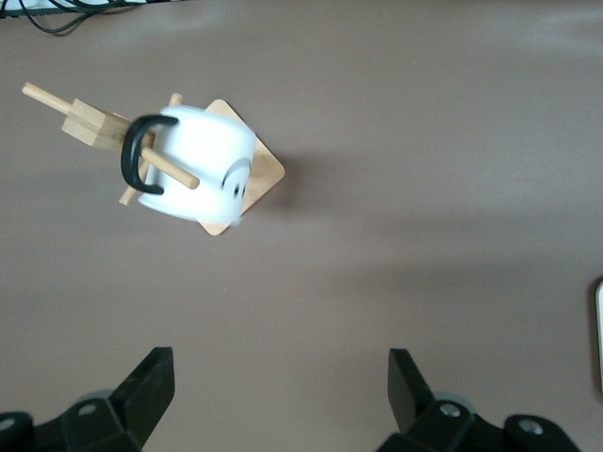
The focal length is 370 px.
**Question:** From this vantage point, how far off is point (418, 319)?
A) 16.3 inches
B) 47.2 inches
C) 33.1 inches
D) 23.2 inches
**Answer:** D) 23.2 inches

**Question:** What distance separates point (237, 56) from point (418, 319)?
A) 20.1 inches
B) 5.3 inches
C) 10.4 inches
**Answer:** A) 20.1 inches

**Question:** Tell me the distance from the camera to point (355, 227).
A) 13.9 inches
B) 62.9 inches
C) 38.1 inches
D) 23.0 inches
**Answer:** D) 23.0 inches

**Question:** Give the depth of point (237, 56) relative to the camera.
A) 66.4 inches
B) 38.8 inches
C) 22.6 inches
**Answer:** C) 22.6 inches

**Question:** Estimate how far from the lens point (562, 51) is.
A) 10.3 inches
B) 21.7 inches
C) 14.9 inches
**Answer:** B) 21.7 inches

**Question:** Point (425, 353) is how far from the camera?
A) 33.4 inches
B) 23.4 inches
**Answer:** B) 23.4 inches

**Question:** Tell me the distance from the camera to point (284, 158).
A) 22.9 inches
B) 11.0 inches
C) 15.9 inches
**Answer:** A) 22.9 inches

**Question:** distance camera point (541, 248)
A) 85.4 inches
B) 166.4 inches
C) 22.5 inches
D) 43.9 inches
**Answer:** C) 22.5 inches

